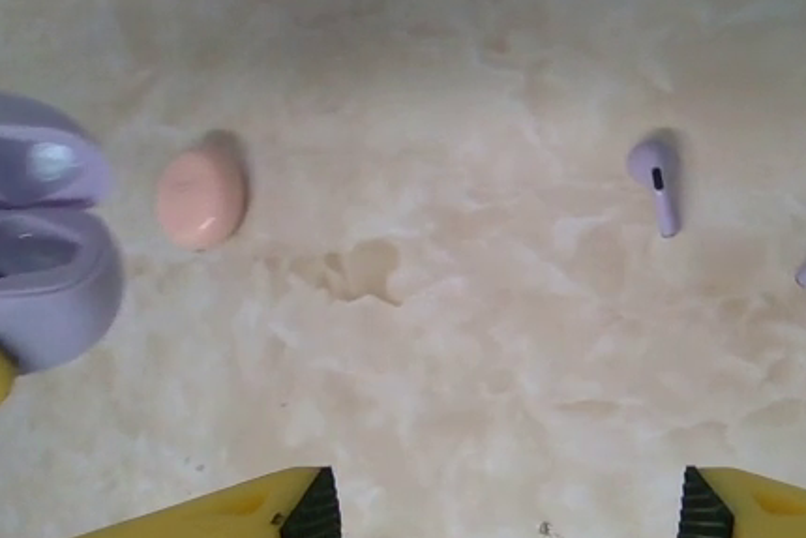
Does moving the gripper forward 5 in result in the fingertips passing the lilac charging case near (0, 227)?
Yes.

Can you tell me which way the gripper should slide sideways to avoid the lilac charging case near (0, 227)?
Right.

